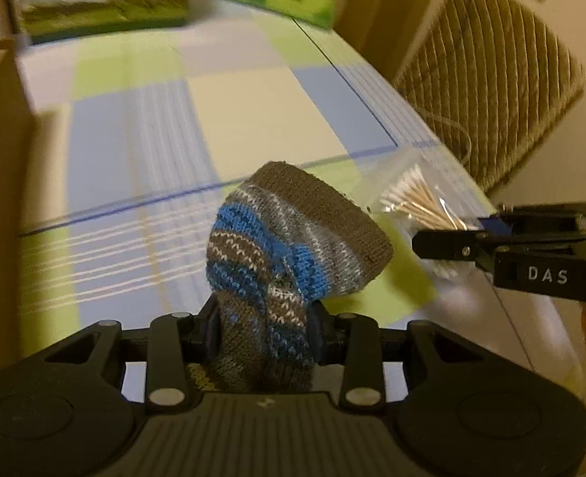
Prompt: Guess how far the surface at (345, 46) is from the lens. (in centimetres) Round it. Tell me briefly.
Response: The z-distance from the camera to the surface at (345, 46) is 50 cm.

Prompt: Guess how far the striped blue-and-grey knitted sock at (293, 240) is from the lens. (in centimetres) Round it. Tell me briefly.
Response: The z-distance from the camera to the striped blue-and-grey knitted sock at (293, 240) is 15 cm.

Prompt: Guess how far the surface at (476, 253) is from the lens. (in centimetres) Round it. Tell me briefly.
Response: The z-distance from the camera to the surface at (476, 253) is 17 cm.

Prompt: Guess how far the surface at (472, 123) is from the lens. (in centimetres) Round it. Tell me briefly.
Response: The z-distance from the camera to the surface at (472, 123) is 73 cm.

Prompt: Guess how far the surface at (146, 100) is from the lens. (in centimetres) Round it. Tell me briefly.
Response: The z-distance from the camera to the surface at (146, 100) is 33 cm.

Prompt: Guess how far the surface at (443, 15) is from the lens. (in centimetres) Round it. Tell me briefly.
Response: The z-distance from the camera to the surface at (443, 15) is 67 cm.

